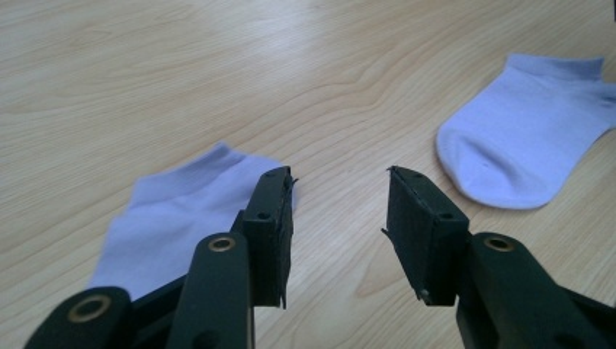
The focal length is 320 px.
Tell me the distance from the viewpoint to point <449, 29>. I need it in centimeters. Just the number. 28.8
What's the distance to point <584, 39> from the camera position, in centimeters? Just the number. 28.9
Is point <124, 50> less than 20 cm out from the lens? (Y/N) N
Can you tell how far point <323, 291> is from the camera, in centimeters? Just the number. 16.7
